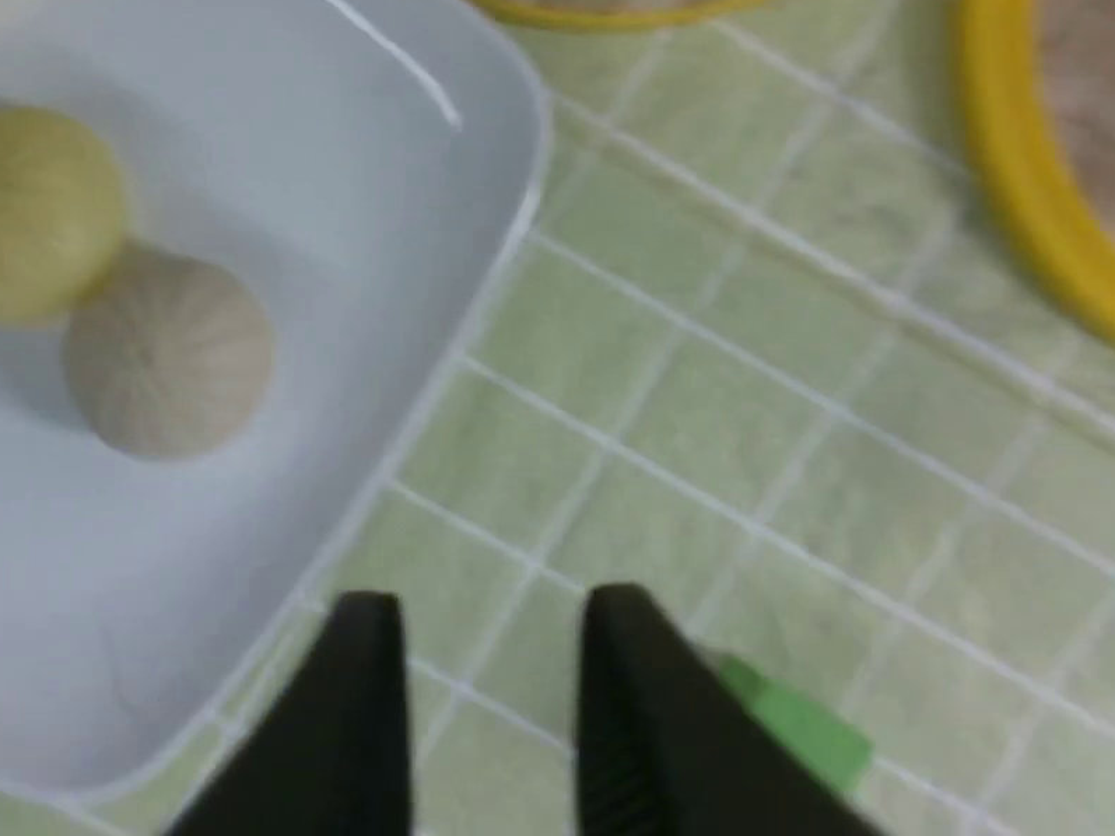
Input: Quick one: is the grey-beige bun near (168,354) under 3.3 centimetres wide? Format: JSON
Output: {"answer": false}
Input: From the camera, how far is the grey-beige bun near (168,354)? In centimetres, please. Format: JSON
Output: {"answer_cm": 30.8}
